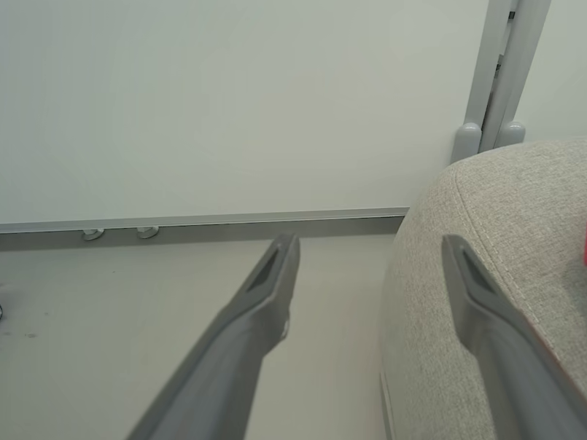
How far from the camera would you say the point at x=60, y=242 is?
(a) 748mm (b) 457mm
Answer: a
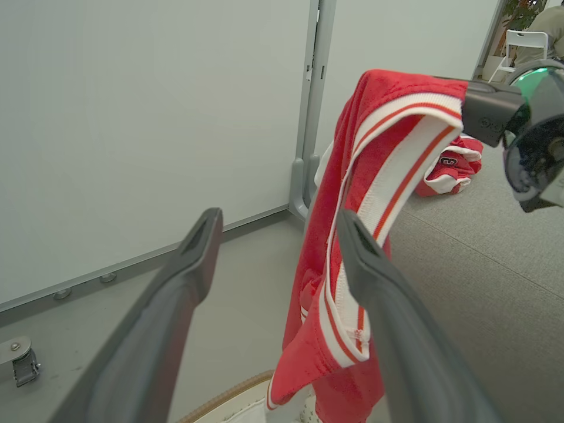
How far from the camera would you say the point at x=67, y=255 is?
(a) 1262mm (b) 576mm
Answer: b
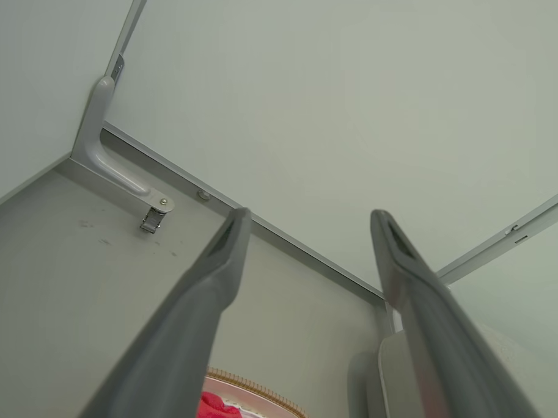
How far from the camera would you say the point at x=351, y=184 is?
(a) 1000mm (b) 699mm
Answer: b
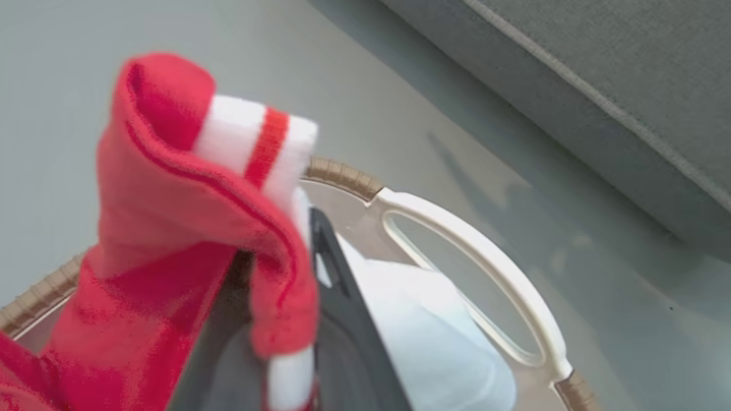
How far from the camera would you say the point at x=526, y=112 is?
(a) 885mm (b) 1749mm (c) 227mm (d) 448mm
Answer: d
